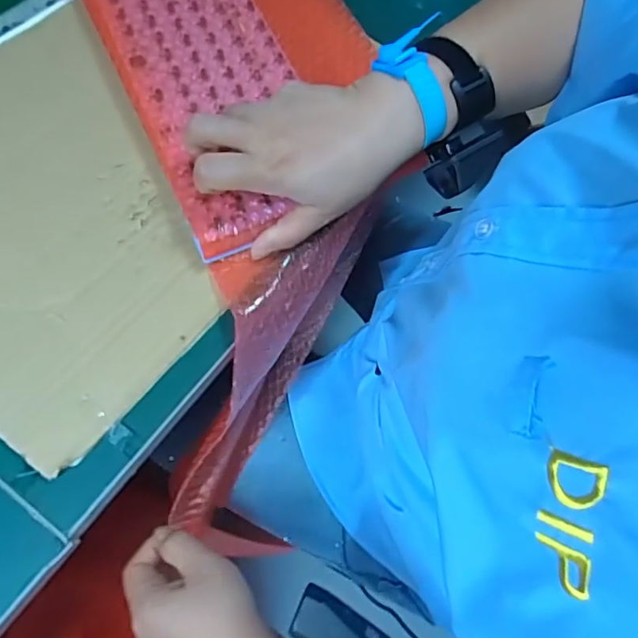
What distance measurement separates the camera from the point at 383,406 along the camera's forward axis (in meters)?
0.41

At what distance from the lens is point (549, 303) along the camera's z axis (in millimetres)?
224

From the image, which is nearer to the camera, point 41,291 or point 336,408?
point 41,291

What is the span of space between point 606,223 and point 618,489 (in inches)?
4.49

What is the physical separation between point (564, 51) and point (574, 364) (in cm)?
28.1

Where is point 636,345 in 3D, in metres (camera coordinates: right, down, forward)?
(0.118, 0.010, 0.187)

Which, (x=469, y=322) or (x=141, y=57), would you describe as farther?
(x=141, y=57)

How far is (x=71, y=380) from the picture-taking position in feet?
1.12

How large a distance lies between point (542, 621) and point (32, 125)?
0.44 metres

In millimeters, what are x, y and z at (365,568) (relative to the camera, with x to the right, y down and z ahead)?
(47, 240, 537)

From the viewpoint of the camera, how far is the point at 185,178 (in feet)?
1.21

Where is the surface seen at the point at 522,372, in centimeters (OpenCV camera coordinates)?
(8.4, 2.2, 21.3)

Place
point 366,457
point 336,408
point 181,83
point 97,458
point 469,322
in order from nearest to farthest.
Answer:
point 469,322, point 97,458, point 181,83, point 366,457, point 336,408

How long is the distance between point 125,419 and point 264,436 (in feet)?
0.74

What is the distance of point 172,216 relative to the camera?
381mm

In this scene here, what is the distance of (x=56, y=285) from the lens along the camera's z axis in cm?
36.1

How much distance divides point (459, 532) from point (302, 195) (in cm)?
21.0

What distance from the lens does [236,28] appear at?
0.41 metres

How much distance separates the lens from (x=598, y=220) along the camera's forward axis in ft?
0.75

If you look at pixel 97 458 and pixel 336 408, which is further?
pixel 336 408

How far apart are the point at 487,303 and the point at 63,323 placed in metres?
0.27

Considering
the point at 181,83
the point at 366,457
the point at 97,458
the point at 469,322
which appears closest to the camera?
the point at 469,322

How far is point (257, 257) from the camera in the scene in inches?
14.41
